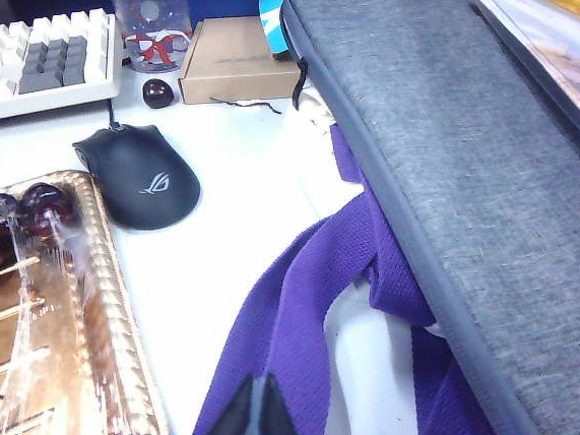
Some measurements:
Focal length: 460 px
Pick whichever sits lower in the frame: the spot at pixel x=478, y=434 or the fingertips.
The spot at pixel x=478, y=434.
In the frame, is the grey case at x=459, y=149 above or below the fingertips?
Above.
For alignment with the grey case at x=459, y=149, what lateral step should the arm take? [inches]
Right 3.2 inches.
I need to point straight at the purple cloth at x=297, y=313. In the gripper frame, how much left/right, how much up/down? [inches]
Right 0.2 inches, then down 2.7 inches.
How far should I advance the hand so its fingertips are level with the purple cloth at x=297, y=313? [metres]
0.082 metres.
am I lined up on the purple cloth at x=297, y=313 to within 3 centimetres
No.
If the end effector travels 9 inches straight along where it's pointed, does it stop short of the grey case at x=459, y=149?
No.
